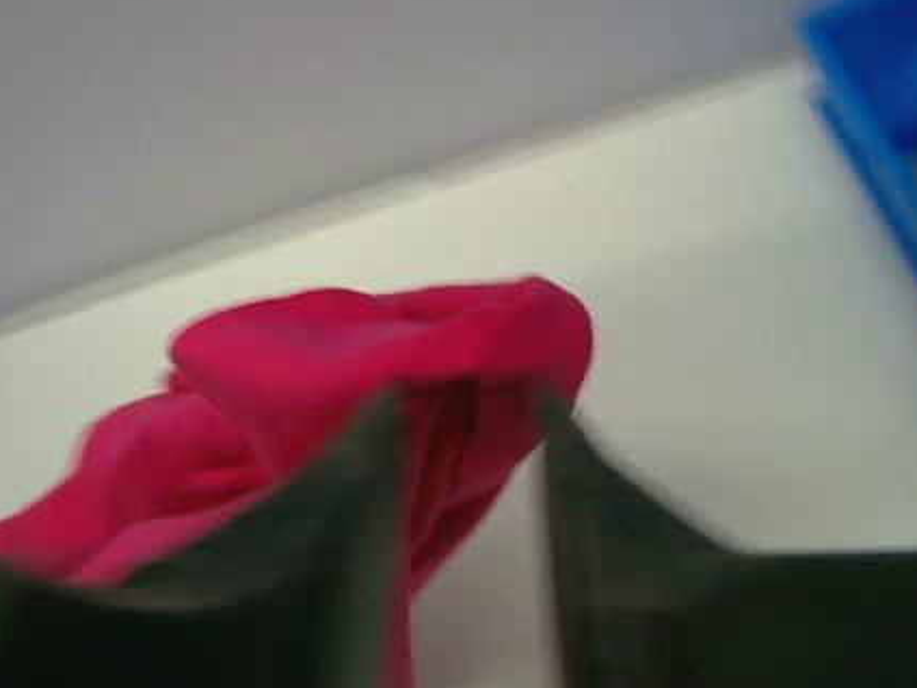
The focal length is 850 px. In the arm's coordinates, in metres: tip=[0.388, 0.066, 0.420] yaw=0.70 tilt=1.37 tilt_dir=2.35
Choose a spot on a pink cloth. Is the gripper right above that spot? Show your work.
Pink cloth: pixel (273, 375)
Going straight down, the gripper lands at: (512, 445)
Gap right in the image ≈ -0.045 m
Gap up in the image ≈ 0.016 m
Image right, in the arm's axes = (cos(yaw), sin(yaw)) = (cos(0.70), sin(0.70)) = (0.765, 0.644)
Image up, in the arm's axes = (-sin(yaw), cos(yaw)) = (-0.644, 0.765)
Move = gap right * image right + gap up * image up = -0.045 * (0.765, 0.644) + 0.016 * (-0.644, 0.765) = (-0.045, -0.017) m
New position = tip + move = (0.388, 0.066) + (-0.045, -0.017) = (0.343, 0.049) m
Length of the move = sqrt((-0.045)^2 + (-0.017)^2) = 0.048 m
Lined up (within 0.02 m)? 0.048 >= 0.02, so no
